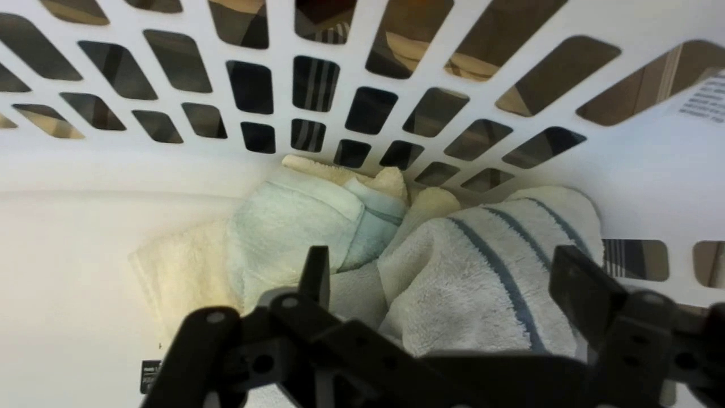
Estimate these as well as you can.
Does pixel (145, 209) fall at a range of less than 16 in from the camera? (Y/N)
Y
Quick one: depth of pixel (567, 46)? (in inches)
6.5
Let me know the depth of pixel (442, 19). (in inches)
6.5
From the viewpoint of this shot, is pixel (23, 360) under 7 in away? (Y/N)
N
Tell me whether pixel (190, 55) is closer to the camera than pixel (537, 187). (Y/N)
Y
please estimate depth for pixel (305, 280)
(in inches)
5.0
